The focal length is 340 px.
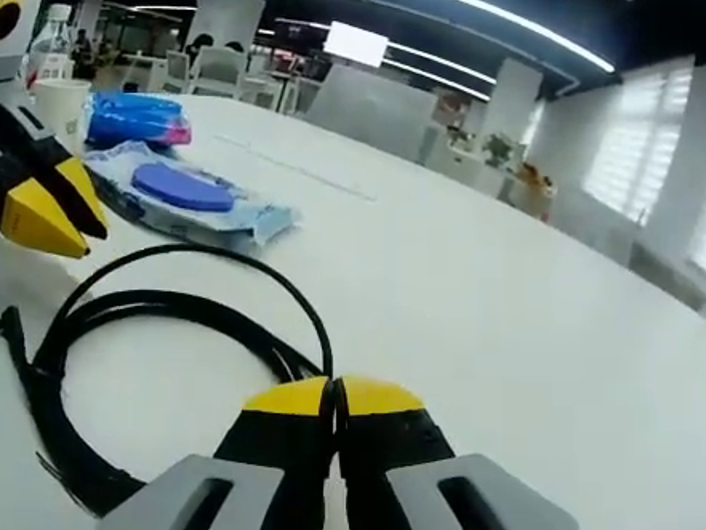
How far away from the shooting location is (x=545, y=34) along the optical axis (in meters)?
2.841

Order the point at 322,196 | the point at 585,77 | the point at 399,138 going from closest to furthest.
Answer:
1. the point at 322,196
2. the point at 399,138
3. the point at 585,77

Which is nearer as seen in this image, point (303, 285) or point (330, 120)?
point (303, 285)

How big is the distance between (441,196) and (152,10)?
18.778 feet

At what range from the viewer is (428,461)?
0.068 metres

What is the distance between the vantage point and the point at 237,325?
17.1 centimetres

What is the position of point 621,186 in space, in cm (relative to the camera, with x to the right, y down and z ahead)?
(272.4, -67.8, 257.4)

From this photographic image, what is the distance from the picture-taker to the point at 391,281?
29.1cm

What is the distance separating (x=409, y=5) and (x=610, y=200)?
12.447ft

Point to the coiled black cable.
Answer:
(144,341)

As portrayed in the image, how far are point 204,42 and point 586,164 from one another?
181.76 inches

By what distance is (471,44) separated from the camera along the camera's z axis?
4.385m

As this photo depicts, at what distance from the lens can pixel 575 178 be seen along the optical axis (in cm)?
362.9

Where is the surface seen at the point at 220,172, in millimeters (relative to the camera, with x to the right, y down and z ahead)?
(-158, -109, 374)

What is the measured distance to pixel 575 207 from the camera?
4.144 ft

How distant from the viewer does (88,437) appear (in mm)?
90

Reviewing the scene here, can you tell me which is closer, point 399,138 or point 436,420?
point 436,420

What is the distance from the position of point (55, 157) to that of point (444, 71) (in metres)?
5.718
